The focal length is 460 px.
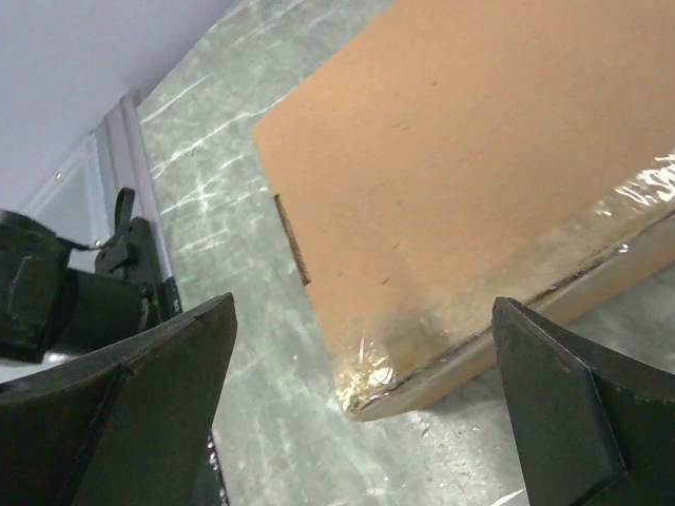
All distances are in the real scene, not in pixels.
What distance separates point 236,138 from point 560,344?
358 millimetres

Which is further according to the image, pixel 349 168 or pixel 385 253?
pixel 349 168

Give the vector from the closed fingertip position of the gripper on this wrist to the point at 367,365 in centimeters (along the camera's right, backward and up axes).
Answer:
(0.3, -3.6, -2.7)

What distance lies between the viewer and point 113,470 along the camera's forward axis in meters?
0.087

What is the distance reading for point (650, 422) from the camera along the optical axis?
5.8cm

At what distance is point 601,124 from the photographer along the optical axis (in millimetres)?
161

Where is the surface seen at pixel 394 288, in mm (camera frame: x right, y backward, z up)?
(24, -190, -15)

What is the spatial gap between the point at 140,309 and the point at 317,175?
206 millimetres

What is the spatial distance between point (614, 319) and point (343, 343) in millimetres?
121

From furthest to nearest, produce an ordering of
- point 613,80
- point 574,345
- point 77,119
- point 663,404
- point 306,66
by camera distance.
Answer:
1. point 77,119
2. point 306,66
3. point 613,80
4. point 574,345
5. point 663,404

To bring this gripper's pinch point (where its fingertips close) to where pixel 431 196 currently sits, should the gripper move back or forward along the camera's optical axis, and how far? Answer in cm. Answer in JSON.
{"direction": "forward", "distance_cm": 4.5}

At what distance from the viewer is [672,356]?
176 mm

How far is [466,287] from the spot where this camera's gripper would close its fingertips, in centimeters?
4.6

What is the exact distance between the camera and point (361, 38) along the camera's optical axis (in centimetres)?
25.2

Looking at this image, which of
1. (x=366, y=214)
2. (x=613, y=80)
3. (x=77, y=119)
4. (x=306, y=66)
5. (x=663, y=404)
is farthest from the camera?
(x=77, y=119)

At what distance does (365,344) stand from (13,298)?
0.718 feet

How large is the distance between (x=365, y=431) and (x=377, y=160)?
144 millimetres

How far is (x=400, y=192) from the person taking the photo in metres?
0.204

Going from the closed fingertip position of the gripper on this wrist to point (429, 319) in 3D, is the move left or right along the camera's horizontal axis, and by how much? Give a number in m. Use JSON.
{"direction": "right", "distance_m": 0.027}

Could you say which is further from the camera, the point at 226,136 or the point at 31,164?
the point at 31,164

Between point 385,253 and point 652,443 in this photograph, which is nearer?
point 652,443

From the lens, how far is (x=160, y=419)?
4.07 inches

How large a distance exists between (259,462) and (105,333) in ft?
0.488

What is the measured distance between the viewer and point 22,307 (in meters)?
0.285

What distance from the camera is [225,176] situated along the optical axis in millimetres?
396

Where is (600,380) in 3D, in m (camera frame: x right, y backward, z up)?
(0.046, -0.075, -0.022)

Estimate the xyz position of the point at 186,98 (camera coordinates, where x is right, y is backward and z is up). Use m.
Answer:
(-0.152, -0.478, 0.157)
